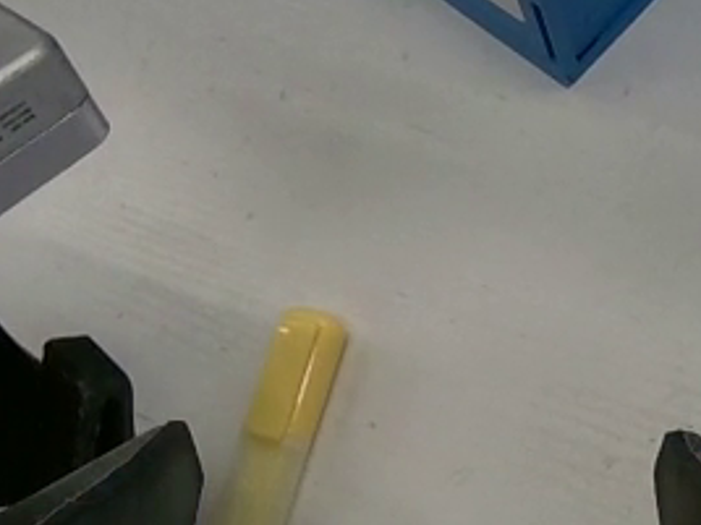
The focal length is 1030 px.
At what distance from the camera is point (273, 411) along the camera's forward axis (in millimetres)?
342

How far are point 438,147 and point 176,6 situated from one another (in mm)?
132

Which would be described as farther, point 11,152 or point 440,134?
point 440,134

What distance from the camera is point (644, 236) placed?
1.057 ft

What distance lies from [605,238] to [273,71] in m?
0.14

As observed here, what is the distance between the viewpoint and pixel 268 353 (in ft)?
1.16

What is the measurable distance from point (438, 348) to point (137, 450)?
0.21m

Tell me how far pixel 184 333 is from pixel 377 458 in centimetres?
8.8

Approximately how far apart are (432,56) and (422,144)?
0.04m

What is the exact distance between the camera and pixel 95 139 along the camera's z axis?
21.5 cm

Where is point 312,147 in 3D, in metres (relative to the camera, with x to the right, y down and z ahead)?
(-0.013, -0.041, 0.378)

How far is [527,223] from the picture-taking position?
33.8cm

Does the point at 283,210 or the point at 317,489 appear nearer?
the point at 317,489

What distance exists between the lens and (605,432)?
0.30m

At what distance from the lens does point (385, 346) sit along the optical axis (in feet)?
1.12

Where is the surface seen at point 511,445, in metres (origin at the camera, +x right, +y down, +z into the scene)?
(0.050, 0.057, 0.314)

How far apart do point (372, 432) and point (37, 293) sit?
0.15m

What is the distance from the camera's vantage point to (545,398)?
315 mm

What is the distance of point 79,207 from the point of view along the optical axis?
15.98 inches

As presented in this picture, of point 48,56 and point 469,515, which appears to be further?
point 469,515

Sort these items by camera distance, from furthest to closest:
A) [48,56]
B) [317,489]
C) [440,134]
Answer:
[440,134] > [317,489] > [48,56]

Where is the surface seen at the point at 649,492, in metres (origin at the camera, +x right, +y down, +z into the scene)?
(0.089, 0.068, 0.294)

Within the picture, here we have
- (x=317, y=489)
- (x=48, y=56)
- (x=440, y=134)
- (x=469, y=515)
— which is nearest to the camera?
(x=48, y=56)
